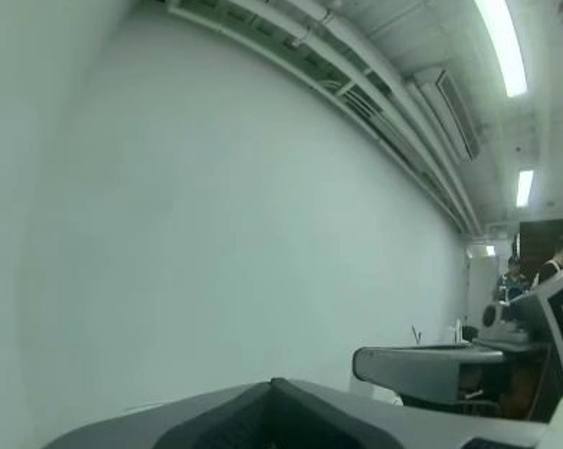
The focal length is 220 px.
Operator: Estimate the camera's range to the point at 434,144. In m, please. Reply in plain English.
Robot: It's 1.70 metres away.
Operator: Distance from camera to the point at 300,108: does it exceed 2.3 metres? True or false?
Robot: False
Operator: Less than 0.4 metres between the lens and the point at 208,160? True or false?
Robot: False
Operator: Next: the point at 390,133 or the point at 310,314, which is closer to the camera? Reply in plain English.
Robot: The point at 310,314 is closer to the camera.
Operator: Which is nearer in depth, the point at 271,307 or the point at 265,97? Reply in plain English.
Robot: The point at 271,307 is the nearer one.
Operator: how far is it the point at 310,314 to the point at 300,108
In m, please. Reply in plain English.
Robot: roughly 1.30 metres
